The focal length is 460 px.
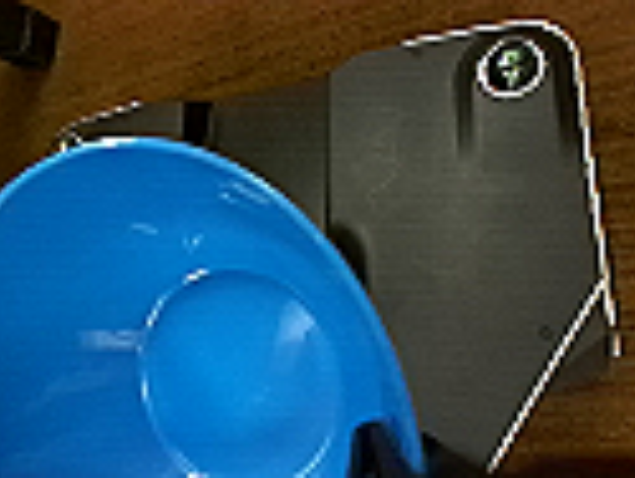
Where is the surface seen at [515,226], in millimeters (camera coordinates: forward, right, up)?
(391, 169, 11)

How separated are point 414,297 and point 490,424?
118 mm

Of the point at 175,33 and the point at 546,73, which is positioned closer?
the point at 546,73

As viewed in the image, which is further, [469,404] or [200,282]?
[469,404]

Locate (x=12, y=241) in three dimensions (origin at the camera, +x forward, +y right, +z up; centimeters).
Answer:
(15.3, -10.1, -0.1)

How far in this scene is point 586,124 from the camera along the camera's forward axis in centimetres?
39.2

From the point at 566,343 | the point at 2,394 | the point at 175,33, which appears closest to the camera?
the point at 2,394

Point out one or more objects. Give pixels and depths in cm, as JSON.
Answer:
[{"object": "bright blue bowl", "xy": [160, 343], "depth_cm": 18.6}]

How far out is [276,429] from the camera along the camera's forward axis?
0.16 m

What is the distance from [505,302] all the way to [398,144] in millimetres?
176

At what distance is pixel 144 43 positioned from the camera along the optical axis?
82.7 centimetres

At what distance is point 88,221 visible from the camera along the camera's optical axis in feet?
0.52

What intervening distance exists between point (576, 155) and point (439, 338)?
19.2 centimetres

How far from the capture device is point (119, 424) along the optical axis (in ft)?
0.58

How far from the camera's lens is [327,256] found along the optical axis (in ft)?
0.37

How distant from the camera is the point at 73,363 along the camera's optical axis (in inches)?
6.85

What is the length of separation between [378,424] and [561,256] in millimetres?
324

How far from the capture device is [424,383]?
39.5 centimetres
